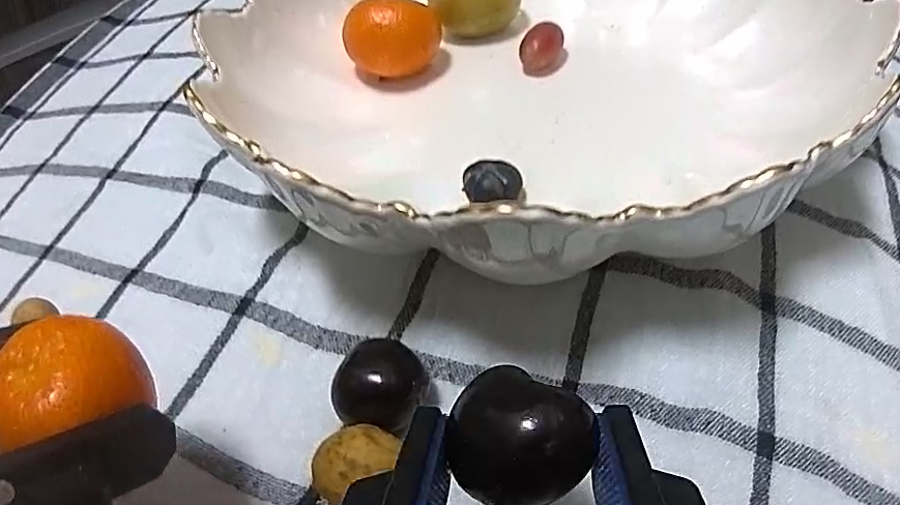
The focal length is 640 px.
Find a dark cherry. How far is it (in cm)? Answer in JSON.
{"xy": [519, 435], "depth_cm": 10.9}
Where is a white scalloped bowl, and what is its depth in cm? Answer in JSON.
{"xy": [720, 75], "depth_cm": 27.9}
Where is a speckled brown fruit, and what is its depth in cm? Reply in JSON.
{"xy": [357, 453], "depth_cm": 15.1}
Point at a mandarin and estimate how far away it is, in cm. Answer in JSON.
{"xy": [58, 374], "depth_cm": 10.8}
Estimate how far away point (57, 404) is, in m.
0.105
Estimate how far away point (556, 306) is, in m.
0.207
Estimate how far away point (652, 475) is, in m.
0.097
